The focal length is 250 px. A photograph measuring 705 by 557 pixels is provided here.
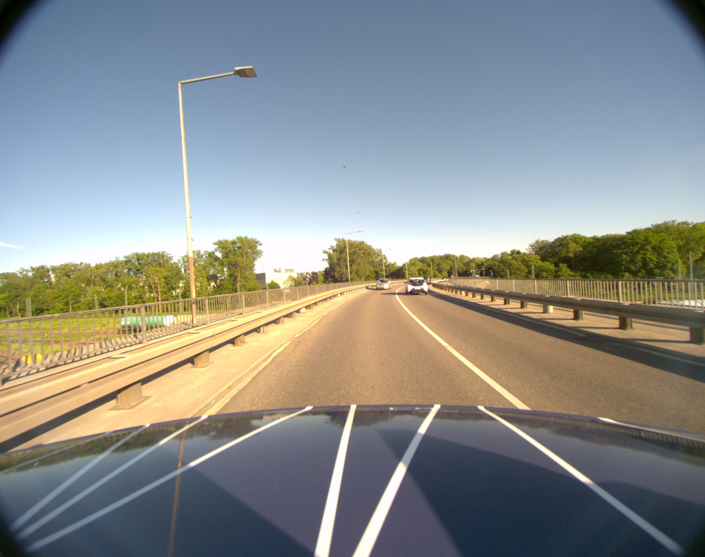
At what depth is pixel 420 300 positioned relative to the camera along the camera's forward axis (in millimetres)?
16247

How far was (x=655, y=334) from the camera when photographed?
568 centimetres

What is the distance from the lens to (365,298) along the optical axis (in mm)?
18553

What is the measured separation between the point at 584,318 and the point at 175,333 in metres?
13.0

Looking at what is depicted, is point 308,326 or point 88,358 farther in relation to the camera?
point 308,326

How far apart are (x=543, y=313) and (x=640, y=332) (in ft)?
9.53

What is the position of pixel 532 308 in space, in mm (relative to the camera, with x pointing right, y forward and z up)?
(7287, 10080, -1125)

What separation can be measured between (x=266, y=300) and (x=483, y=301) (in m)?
11.8

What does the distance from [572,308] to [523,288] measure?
8.44m

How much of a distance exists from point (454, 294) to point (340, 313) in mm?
10880

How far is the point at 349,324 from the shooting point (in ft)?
27.9

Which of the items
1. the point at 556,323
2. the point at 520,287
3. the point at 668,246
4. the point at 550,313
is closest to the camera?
the point at 556,323

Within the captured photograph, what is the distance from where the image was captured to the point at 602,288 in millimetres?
9528

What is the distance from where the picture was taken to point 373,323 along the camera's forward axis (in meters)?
8.64

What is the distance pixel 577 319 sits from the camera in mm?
7338

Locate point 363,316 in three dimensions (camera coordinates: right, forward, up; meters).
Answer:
(0.40, 10.57, -1.52)

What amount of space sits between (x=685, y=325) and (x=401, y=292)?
756 inches

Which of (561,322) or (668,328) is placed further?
(561,322)

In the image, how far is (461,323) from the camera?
8287 millimetres

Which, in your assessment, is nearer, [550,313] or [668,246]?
[550,313]

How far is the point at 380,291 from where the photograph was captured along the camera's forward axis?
2702 cm

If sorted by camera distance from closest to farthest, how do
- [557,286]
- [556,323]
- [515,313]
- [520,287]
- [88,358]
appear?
[88,358] < [556,323] < [515,313] < [557,286] < [520,287]

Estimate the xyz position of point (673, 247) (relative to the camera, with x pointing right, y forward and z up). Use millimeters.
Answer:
(102437, 79488, 10687)
